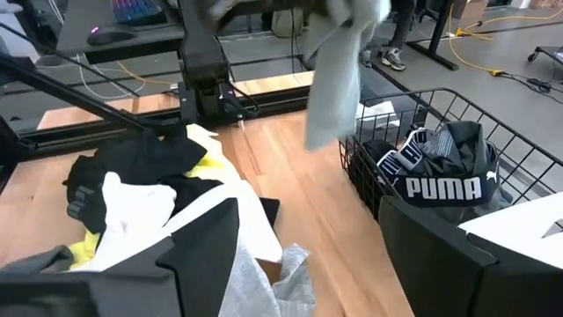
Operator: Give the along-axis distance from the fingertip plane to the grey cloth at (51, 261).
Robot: 17.7 cm
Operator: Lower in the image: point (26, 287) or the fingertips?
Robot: point (26, 287)
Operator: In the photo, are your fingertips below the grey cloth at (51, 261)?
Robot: no
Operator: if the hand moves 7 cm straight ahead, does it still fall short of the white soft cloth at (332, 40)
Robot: yes
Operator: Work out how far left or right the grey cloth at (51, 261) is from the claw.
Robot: left 29.5 cm
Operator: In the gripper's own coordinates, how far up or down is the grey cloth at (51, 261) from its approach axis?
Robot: down 18.0 cm
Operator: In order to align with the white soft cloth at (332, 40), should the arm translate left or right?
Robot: right
